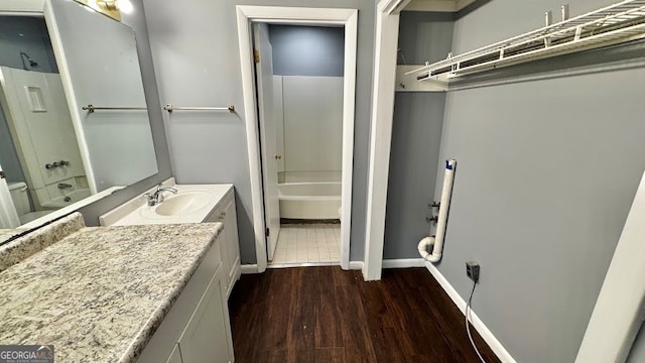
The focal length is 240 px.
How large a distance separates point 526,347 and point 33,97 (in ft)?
8.36

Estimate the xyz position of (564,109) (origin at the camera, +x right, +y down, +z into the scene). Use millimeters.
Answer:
(1037, -308, 1039)

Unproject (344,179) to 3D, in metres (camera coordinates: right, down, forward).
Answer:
(0.18, -0.01, 2.05)

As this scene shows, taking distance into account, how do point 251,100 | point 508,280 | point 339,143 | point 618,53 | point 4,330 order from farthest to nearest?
1. point 339,143
2. point 251,100
3. point 508,280
4. point 618,53
5. point 4,330

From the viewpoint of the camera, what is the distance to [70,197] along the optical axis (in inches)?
44.8

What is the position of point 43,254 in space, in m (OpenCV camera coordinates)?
(-1.04, 0.27, 0.91)

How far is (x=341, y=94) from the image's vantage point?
3.62 m

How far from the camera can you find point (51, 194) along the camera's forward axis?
105 centimetres

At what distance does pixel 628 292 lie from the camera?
592 mm

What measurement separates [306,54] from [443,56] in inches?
87.3

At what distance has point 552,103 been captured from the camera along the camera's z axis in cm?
109

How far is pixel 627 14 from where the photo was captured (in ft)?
2.18

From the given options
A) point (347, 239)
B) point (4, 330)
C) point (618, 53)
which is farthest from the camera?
point (347, 239)

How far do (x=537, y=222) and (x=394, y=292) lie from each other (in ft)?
3.88

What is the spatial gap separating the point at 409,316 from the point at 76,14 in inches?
106

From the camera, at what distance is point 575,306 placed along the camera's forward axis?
3.34 ft

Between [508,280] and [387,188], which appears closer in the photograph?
[508,280]

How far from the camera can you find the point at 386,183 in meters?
1.92

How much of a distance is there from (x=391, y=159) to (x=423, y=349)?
134 cm

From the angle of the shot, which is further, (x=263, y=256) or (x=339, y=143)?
(x=339, y=143)

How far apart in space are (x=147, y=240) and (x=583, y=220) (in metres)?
1.77

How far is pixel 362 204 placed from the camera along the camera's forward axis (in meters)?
2.13
